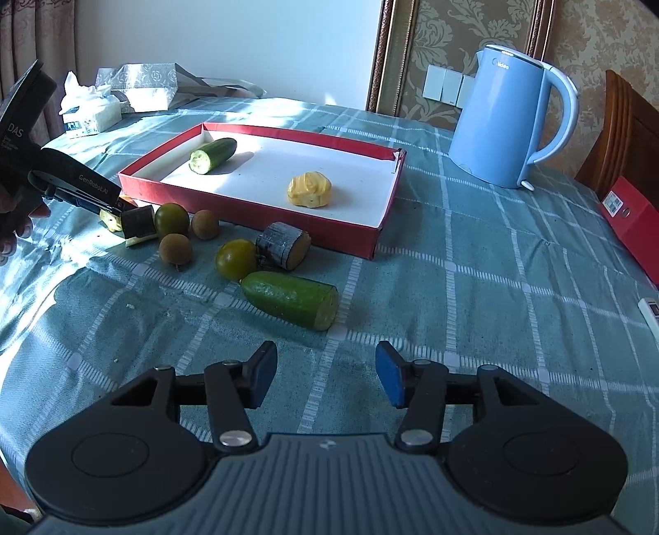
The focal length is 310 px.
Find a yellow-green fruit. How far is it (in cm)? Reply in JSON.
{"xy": [237, 257], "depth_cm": 22.8}
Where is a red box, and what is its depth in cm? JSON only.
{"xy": [268, 157], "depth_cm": 40.1}
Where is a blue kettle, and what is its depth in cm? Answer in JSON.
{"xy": [495, 142], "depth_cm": 40.7}
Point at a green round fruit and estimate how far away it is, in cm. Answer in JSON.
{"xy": [172, 219], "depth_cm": 25.7}
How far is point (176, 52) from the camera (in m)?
0.713
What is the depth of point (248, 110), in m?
0.574
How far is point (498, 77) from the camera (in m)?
0.349
